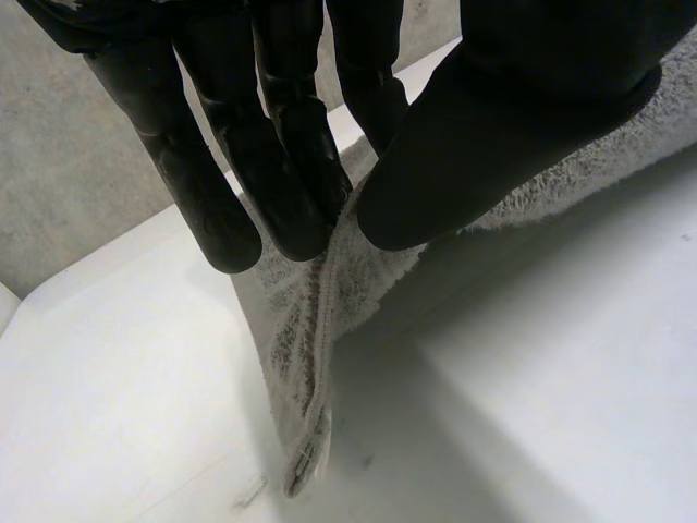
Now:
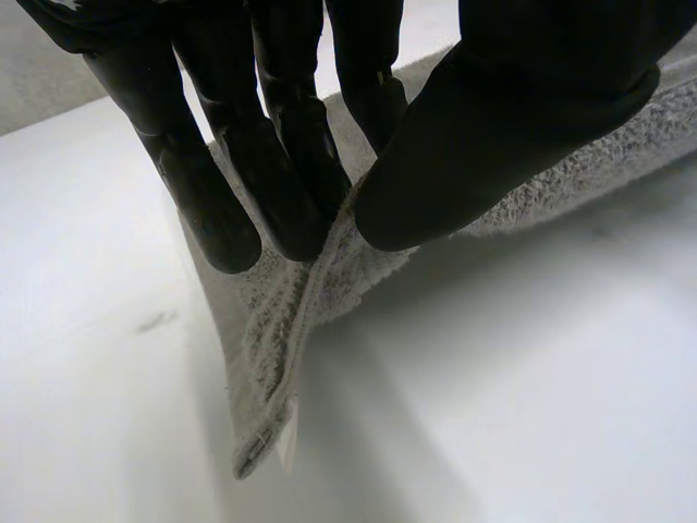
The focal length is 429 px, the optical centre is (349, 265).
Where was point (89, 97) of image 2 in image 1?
[153, 209]
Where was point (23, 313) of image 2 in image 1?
[85, 483]
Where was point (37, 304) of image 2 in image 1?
[102, 468]
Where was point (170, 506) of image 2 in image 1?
out of view
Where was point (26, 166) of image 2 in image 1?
[96, 288]
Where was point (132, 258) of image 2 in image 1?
[214, 389]
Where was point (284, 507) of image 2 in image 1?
out of view
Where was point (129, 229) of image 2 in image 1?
[206, 348]
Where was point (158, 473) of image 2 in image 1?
out of view
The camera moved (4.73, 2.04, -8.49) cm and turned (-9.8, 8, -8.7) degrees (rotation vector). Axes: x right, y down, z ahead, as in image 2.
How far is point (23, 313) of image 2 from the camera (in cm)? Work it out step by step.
Same point in image 1: (85, 483)
Lens distortion: small
With the camera's turn undone = (85, 483) rotated by (9.8, -8, 8.7) degrees = (-12, 368)
Parallax in y = 368 - 313 = 55 px
Pixels from centre = 368 - 265 = 103 px
Depth = (focal length * move down - pixels from centre * move ahead) / parallax = (429 * 2.04 - 103 * (-8.49)) / 55 = (875.16 - (-874.47)) / 55 = 1749.63 / 55 = 31.8 cm
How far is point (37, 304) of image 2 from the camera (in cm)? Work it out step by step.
Same point in image 1: (102, 468)
Lens distortion: small
With the camera's turn undone = (102, 468) rotated by (9.8, -8, 8.7) degrees = (8, 355)
Parallax in y = 355 - 304 = 51 px
Pixels from centre = 355 - 265 = 90 px
Depth = (focal length * move down - pixels from centre * move ahead) / parallax = (429 * 2.04 - 90 * (-8.49)) / 51 = (875.16 - (-764.1)) / 51 = 1639.26 / 51 = 32.1 cm
